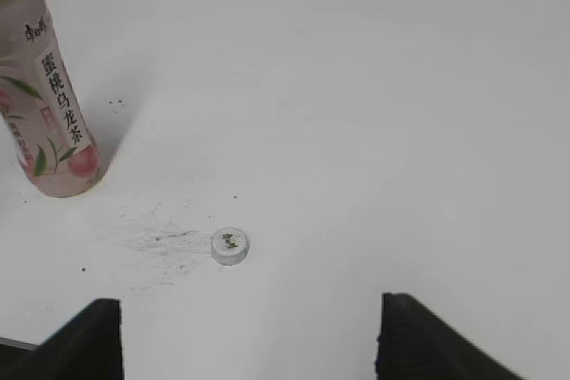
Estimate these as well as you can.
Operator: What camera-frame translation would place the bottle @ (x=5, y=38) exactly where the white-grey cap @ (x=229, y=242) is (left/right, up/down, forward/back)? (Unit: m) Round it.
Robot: 0.14 m right / 0.13 m down / 0.08 m forward
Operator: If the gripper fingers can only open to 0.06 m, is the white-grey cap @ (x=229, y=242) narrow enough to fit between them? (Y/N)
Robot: Y
